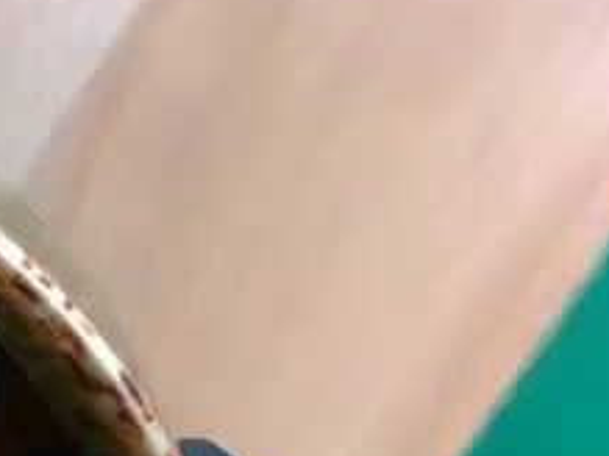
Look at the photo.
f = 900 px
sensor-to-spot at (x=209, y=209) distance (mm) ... 190
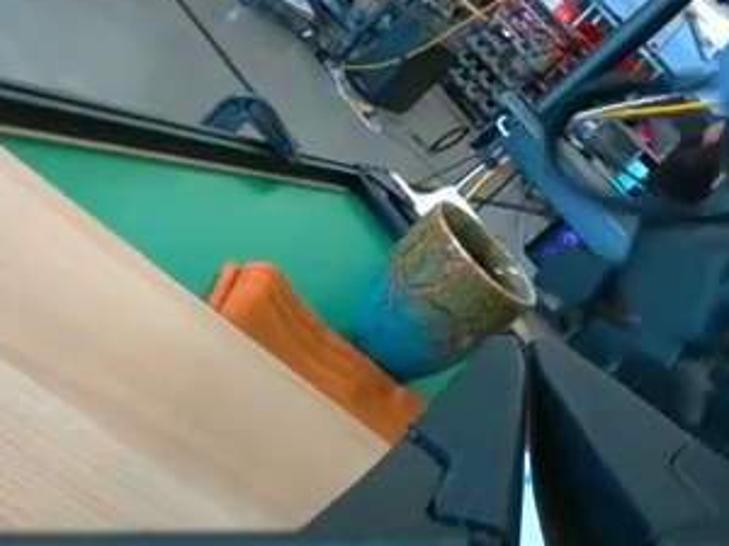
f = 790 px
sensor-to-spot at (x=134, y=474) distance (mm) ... 326
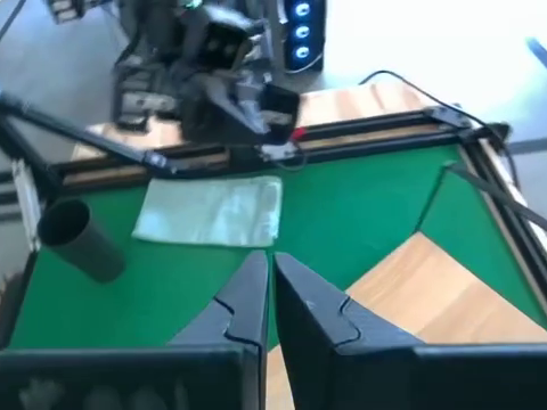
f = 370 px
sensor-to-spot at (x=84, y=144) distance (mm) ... 574
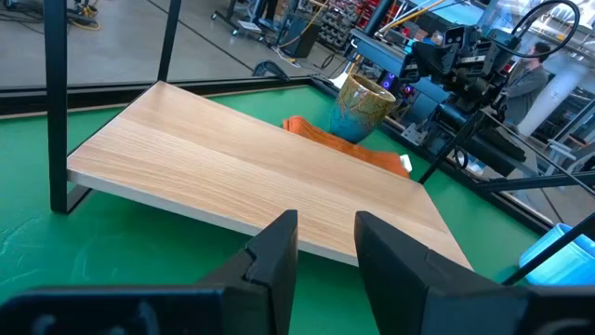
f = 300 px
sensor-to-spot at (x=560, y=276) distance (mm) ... 553
